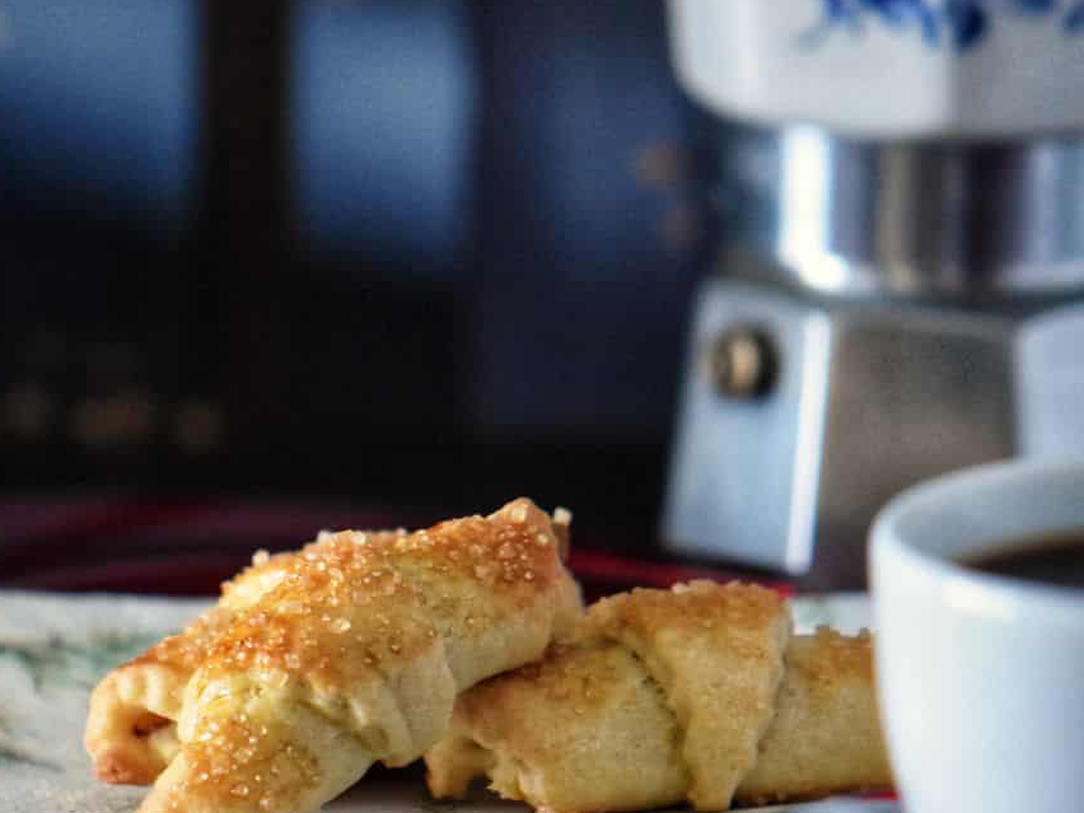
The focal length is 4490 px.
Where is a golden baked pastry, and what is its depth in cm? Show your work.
Position in the image: (325, 673)
Endpoints: (101, 774), (559, 541)
Size in the image = √((559 − 101)² + (774 − 541)²) = 514 px
Real size ≈ 7.2 cm
Depth = focal length × real size ÷ size in the image = 4490 × 7.2 ÷ 514 = 62.9 cm
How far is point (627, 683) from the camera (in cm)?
64.0
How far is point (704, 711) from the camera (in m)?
0.635
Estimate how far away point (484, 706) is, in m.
0.639
